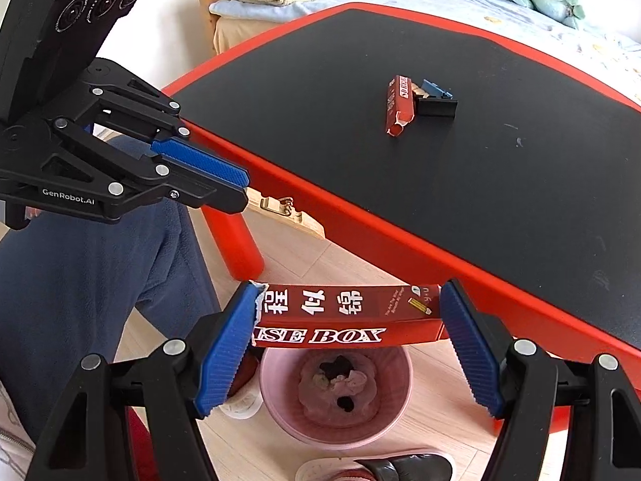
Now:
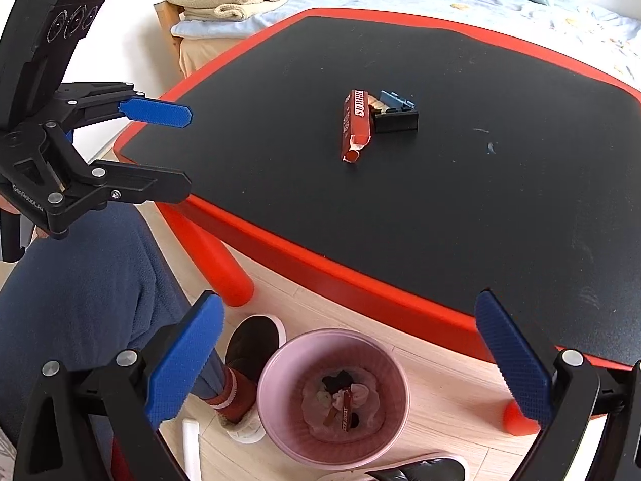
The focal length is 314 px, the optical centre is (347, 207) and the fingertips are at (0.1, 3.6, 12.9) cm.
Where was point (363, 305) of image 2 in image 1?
[397, 264]
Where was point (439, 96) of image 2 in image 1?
[473, 92]
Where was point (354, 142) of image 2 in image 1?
[399, 118]
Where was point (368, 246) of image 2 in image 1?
[408, 209]
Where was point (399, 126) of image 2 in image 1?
[438, 111]
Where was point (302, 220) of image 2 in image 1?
[347, 181]
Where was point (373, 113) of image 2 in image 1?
[416, 97]
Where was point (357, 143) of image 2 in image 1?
[402, 119]
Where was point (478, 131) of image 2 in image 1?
[508, 126]
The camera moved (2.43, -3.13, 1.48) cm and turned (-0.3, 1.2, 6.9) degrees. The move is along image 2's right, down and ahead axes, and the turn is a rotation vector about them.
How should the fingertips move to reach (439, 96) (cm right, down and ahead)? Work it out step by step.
Match in image 1: (473, 92)
Lens distortion: too large to triangulate
Estimated depth ≈ 31.3 cm
Right of the camera ≈ 9.9 cm
Down from the camera ≈ -12.0 cm
From the fingertips = (right, down, depth) − fingertips = (9.9, -12.0, 31.3) − (0.1, 3.6, 12.9) = (9.8, -15.6, 18.4) cm
Would closing now pinch that exact spot? no
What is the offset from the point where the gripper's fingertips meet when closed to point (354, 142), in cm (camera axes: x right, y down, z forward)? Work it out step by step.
Match in image 1: (399, 118)
Lens distortion: too large to triangulate
Estimated depth ≈ 25.3 cm
Right of the camera = (x − centre x) × depth / focal length = (354 − 347) × 25.3 / 314 = 0.6 cm
Down from the camera = (y − centre y) × depth / focal length = (142 − 207) × 25.3 / 314 = -5.2 cm
From the fingertips = (right, down, depth) − fingertips = (0.6, -5.2, 25.3) − (0.1, 3.6, 12.9) = (0.5, -8.8, 12.4) cm
Would closing now pinch that exact spot? no
